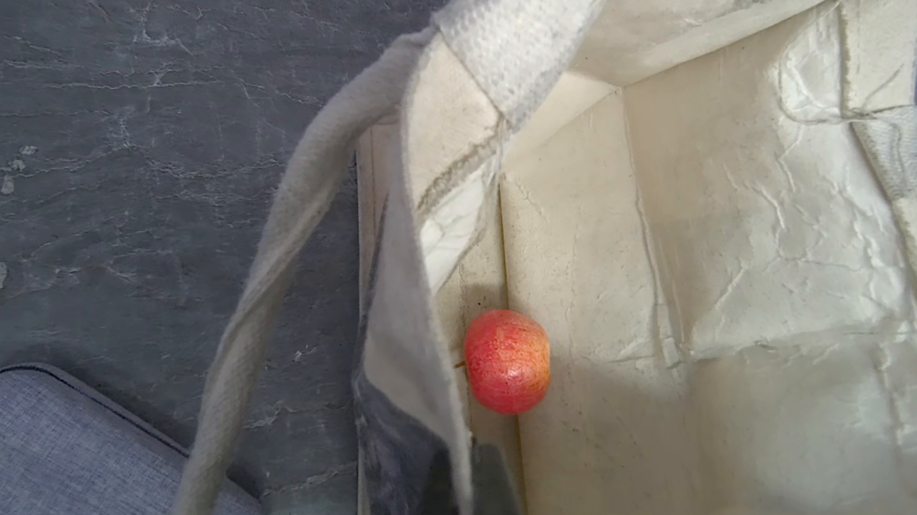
**Question:** If this image had been mistakenly mirrored left-to-right, on which side of the grey pouch would the red fruit at (x=507, y=341) appear, left or right?
**Answer:** Left.

**Question:** If this photo were flipped horizontally, left to right, would the red fruit at (x=507, y=341) be on the left or right side of the grey pouch?
**Answer:** Left.

